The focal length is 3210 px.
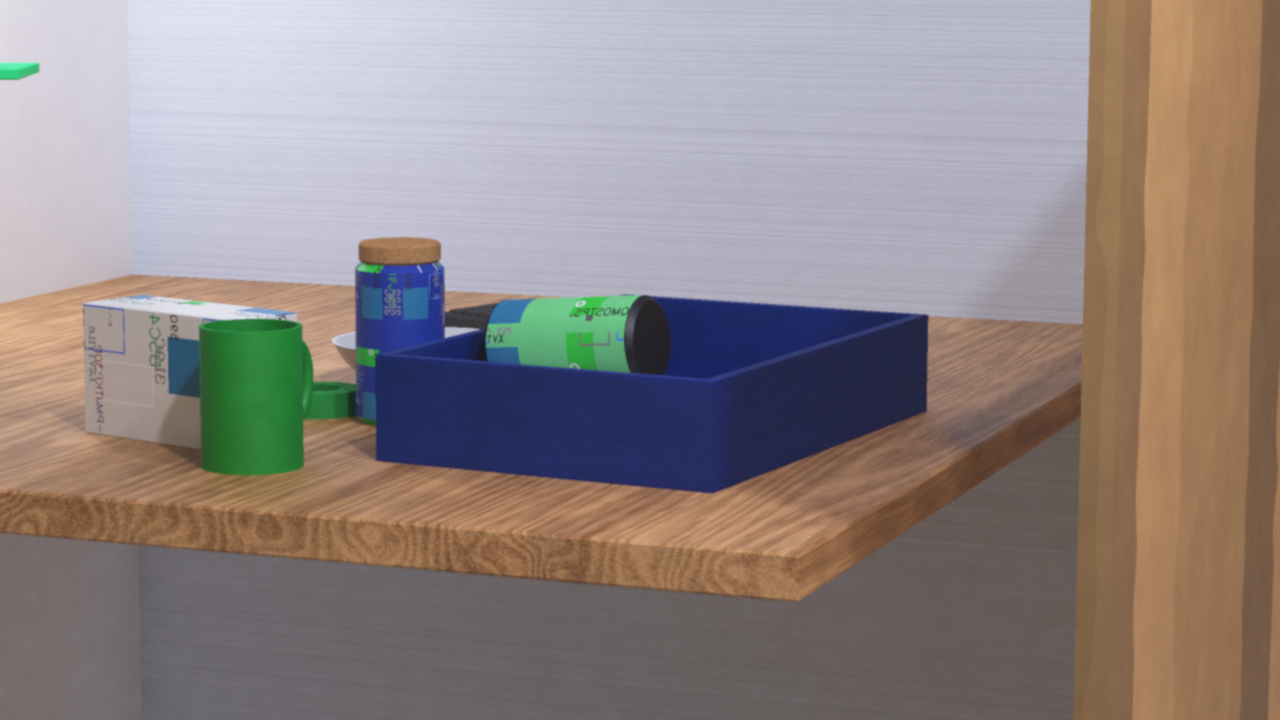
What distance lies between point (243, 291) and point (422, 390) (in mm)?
990

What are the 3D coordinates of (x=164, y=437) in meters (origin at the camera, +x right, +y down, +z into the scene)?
(-0.341, 0.056, 2.297)

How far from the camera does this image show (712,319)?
2.52m

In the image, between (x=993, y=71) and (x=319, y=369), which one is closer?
(x=319, y=369)

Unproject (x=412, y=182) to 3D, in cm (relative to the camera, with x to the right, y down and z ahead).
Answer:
(-22.5, -17.6, 317.5)

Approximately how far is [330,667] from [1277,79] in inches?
53.98

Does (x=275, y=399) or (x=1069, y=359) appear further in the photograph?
(x=1069, y=359)

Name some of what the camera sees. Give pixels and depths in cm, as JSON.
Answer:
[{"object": "mug", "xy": [253, 396], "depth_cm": 217.2}, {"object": "can", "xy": [581, 333], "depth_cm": 225.9}]

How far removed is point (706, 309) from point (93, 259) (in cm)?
93.4

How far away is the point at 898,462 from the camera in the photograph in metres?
2.24

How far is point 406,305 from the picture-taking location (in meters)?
2.36

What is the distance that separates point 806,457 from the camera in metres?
2.25

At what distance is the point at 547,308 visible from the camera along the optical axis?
7.494ft

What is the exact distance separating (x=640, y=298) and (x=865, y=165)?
30.88 inches

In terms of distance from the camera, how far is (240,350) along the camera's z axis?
2167mm

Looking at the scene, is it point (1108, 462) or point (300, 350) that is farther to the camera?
point (300, 350)

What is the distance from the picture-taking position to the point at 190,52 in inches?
127.75

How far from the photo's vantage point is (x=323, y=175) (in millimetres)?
3210
